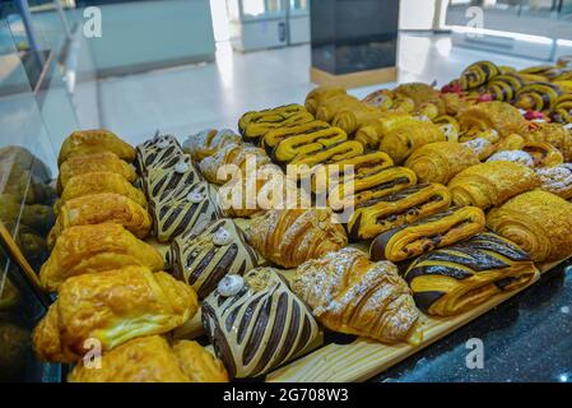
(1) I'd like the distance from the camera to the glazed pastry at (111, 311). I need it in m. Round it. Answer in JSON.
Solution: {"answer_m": 0.39}
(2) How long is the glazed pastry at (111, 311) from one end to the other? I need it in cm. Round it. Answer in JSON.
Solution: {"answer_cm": 12}
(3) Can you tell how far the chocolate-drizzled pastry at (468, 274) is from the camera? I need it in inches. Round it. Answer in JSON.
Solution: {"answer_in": 18}
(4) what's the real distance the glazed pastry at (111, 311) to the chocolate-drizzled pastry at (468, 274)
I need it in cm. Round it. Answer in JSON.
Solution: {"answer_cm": 29}
